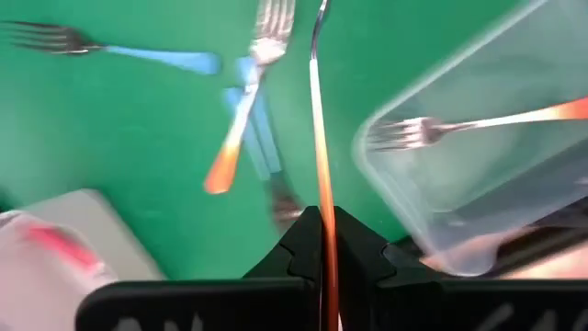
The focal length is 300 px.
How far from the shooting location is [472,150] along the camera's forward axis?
0.266 m

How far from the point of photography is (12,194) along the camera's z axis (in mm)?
365

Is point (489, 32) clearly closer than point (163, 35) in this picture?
Yes

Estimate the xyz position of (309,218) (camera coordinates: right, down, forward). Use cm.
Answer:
(0.4, 1.6, 9.4)

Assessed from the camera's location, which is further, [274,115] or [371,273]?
[274,115]

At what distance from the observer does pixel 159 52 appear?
28.4cm

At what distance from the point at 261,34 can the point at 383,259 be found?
0.248m

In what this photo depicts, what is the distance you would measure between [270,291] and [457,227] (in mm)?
277

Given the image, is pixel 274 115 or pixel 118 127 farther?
pixel 118 127

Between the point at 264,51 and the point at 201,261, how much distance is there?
247mm

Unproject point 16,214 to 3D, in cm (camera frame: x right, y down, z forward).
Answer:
(-26.7, 4.4, 28.0)

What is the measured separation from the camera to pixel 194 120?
0.983 ft

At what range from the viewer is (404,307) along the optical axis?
0.046 metres

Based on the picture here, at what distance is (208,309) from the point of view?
36mm

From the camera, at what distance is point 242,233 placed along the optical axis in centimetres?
33.2

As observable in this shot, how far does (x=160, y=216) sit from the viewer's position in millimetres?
341

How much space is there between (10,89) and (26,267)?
0.212 metres
